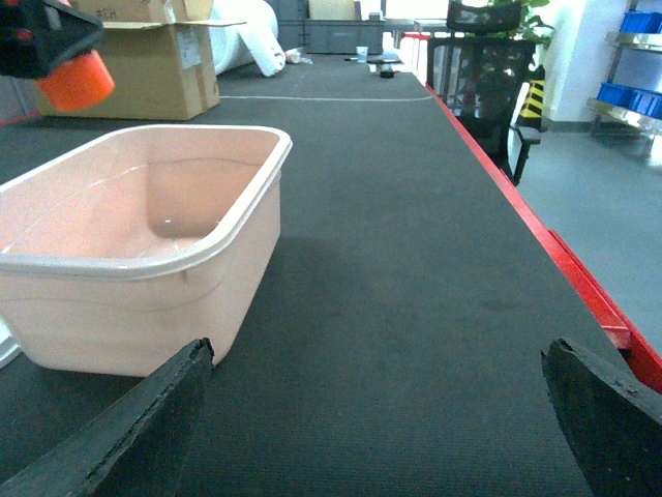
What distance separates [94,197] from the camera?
475mm

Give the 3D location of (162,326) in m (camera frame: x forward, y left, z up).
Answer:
(0.315, 0.133, -0.052)

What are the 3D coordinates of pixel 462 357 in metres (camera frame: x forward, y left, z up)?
(0.401, -0.120, -0.096)

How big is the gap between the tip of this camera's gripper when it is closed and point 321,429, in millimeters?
262

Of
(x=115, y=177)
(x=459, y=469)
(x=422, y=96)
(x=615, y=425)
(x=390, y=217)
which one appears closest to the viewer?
(x=615, y=425)

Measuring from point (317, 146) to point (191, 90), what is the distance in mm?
477

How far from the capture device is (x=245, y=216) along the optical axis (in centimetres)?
33.0

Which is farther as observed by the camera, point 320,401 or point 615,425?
point 320,401

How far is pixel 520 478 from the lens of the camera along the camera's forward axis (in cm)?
30.4

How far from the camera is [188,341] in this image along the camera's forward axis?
33.1 centimetres

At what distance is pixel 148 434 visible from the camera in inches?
2.83

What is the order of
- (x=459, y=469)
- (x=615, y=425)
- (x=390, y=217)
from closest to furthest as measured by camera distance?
(x=615, y=425)
(x=459, y=469)
(x=390, y=217)

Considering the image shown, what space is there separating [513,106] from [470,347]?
1923 mm

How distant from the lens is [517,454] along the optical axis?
0.319 meters

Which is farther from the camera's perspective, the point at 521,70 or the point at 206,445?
the point at 521,70

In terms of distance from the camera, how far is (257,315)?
45.2 centimetres

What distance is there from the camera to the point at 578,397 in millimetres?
88

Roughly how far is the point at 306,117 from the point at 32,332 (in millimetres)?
1041

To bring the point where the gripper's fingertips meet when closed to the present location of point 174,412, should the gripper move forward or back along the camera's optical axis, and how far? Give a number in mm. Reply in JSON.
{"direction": "back", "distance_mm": 21}

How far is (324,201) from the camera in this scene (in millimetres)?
726

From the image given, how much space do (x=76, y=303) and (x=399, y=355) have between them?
27.8 cm

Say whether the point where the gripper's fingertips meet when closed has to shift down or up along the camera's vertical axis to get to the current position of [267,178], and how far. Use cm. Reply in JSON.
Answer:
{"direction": "up", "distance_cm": 9.9}

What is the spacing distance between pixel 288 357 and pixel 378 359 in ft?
0.283

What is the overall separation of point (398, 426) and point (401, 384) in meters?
0.042

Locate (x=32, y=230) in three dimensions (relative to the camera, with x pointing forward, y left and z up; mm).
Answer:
(391, 290, 27)

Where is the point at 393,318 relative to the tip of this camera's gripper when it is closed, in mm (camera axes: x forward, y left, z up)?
(348, -51, -42)

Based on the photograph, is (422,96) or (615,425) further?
(422,96)
